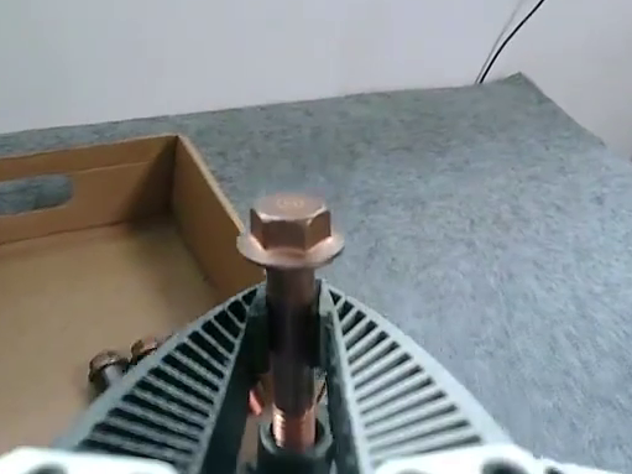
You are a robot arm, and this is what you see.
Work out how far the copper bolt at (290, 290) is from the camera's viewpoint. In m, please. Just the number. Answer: 0.114
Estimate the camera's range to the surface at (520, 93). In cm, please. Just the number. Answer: 69.8
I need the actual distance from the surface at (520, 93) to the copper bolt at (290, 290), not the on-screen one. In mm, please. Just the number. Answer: 667
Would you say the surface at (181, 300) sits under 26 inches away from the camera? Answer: yes
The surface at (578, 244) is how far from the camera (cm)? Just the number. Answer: 47.6
